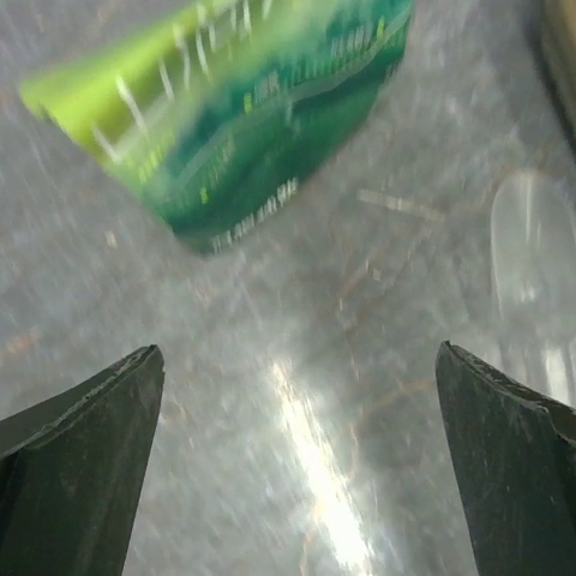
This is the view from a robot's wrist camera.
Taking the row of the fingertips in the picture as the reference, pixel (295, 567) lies below it.
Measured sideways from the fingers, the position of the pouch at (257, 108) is 0.024 m left.
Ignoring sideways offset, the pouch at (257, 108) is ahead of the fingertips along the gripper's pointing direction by 0.174 m.
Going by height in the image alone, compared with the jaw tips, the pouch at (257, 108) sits higher.
